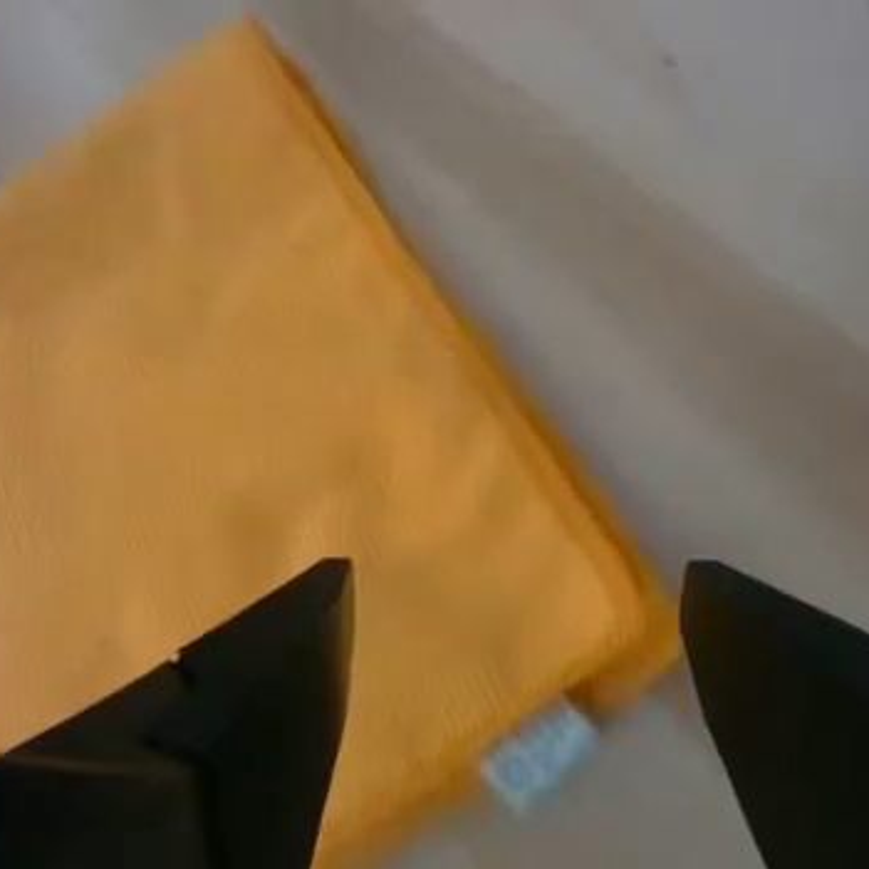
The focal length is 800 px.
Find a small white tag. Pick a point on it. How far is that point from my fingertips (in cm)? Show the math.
Where the fingertips would meet: at (521, 594), depth ~ 11.0 cm
Small white tag: at (533, 758), depth ~ 15.0 cm
Forward = object depth - fingertip depth = 15.0 - 11.0 = 4.0 cm
Right of the fingertips ~ 0.6 cm
Down from the fingertips ~ 3.8 cm
Straight-line distance = sqrt(forward**2 + right**2 + down**2) = sqrt(4.0**2 + 0.6**2 + 3.8**2) = 5.5 cm
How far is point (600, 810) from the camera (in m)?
0.145
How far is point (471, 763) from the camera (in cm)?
15.2
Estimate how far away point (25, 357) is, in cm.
20.7
